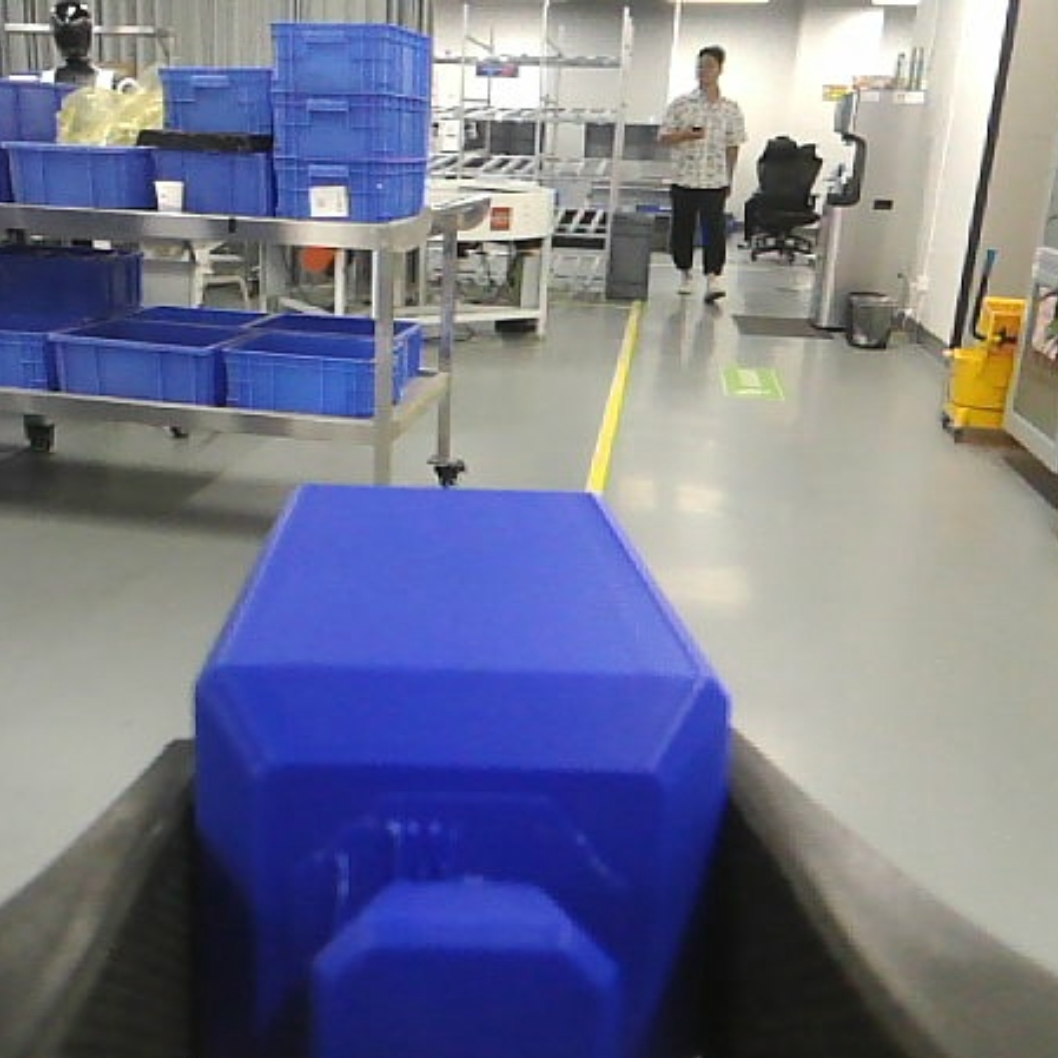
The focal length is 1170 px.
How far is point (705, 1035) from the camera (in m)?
0.102
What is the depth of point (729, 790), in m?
0.103
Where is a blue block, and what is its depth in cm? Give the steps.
Pixel: (453, 689)
Edge pixels: (199, 799), (722, 799)
Size in the image = 722 - 199 = 523 px
Real size ≈ 4.4 cm
Depth = focal length · real size / size in the image = 1170 · 4.4 / 523 = 9.8 cm
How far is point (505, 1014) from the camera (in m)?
0.085
